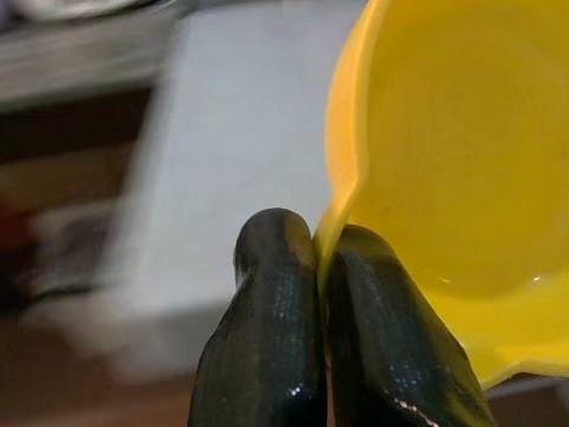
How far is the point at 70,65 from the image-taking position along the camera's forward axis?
0.690 metres

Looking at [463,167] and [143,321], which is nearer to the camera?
[463,167]

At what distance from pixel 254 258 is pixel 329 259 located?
0.014 metres

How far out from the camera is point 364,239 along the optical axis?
0.083 meters

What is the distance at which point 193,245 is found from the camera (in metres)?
0.238

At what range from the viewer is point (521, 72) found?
141 millimetres

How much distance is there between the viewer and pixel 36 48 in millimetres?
763

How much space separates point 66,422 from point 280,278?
108.8cm

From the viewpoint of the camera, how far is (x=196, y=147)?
0.345 meters

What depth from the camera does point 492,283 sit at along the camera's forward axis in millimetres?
142

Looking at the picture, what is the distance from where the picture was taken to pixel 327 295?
81 mm

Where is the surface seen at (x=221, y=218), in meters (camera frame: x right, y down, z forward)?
(-0.034, 0.003, 0.258)

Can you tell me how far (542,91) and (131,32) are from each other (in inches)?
28.94

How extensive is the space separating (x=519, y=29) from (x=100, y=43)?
0.721 metres

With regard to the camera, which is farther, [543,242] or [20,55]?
[20,55]

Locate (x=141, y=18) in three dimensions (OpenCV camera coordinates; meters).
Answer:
(-0.248, -0.338, 0.834)

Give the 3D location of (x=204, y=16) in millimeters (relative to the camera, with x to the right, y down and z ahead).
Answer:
(-136, -336, 819)

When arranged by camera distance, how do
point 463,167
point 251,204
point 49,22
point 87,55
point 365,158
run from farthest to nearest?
point 49,22 > point 87,55 > point 251,204 > point 463,167 > point 365,158

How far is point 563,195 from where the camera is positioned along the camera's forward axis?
0.147 m

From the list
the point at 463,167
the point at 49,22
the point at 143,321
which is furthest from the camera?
the point at 49,22

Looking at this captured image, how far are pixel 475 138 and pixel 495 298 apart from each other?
47mm

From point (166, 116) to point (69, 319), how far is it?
2.514ft

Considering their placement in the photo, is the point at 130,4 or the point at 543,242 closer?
the point at 543,242
